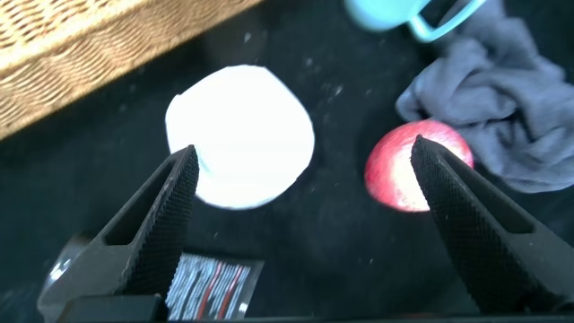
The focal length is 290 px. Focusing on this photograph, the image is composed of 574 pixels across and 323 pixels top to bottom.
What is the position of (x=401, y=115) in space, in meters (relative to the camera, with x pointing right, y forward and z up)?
(0.105, 0.254, 0.040)

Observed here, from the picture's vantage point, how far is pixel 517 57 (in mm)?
229

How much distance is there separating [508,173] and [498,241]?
20.3 cm

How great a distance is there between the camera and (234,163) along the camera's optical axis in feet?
0.643

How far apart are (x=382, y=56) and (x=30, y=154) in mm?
294

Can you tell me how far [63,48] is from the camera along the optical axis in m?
0.168

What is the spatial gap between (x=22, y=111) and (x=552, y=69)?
0.382m

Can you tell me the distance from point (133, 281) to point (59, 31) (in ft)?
0.538

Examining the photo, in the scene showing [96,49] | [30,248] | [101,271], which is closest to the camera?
[101,271]

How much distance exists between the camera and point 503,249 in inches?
2.80

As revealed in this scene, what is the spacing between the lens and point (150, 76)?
0.230 m

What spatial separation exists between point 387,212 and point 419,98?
9.8cm

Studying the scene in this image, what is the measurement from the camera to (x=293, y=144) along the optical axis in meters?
0.207

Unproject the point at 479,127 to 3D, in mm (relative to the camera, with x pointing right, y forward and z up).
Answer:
(158, 229, 26)

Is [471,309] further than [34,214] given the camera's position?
Yes

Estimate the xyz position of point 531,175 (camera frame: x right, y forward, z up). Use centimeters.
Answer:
(19.2, 22.0, -1.1)

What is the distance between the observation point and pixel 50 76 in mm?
183

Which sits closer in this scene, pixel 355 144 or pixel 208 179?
pixel 208 179

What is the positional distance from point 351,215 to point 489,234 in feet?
0.539

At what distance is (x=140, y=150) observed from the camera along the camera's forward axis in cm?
22.3

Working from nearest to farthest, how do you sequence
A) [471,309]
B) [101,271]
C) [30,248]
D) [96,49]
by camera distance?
[101,271], [96,49], [30,248], [471,309]

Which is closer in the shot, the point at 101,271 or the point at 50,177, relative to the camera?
the point at 101,271

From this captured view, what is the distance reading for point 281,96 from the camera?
20.9cm
